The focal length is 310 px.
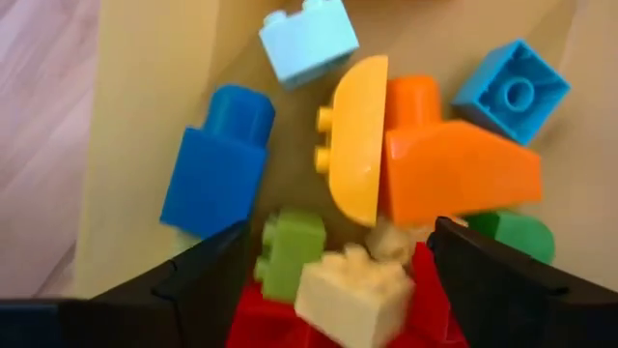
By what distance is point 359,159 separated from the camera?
0.397 feet

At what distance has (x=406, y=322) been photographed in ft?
0.403

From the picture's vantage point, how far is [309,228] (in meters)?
0.125

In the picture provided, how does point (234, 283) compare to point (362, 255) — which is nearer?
point (234, 283)

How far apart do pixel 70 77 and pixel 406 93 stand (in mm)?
149

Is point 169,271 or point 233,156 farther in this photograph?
point 233,156

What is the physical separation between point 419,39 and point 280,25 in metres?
0.073

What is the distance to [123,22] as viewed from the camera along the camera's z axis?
140mm

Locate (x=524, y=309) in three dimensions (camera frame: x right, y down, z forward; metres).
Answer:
(0.044, 0.028, 0.065)

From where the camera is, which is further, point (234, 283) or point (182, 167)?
point (182, 167)

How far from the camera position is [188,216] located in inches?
4.77

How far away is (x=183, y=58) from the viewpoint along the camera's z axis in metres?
0.143

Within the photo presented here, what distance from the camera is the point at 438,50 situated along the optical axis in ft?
0.494

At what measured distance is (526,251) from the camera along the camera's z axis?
0.129 m

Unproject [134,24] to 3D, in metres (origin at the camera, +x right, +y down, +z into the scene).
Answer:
(-0.080, -0.069, 0.140)

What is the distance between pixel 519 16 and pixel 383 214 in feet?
0.393

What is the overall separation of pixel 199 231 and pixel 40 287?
102 millimetres

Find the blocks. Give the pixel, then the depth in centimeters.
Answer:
[367, 184], 12.2 centimeters
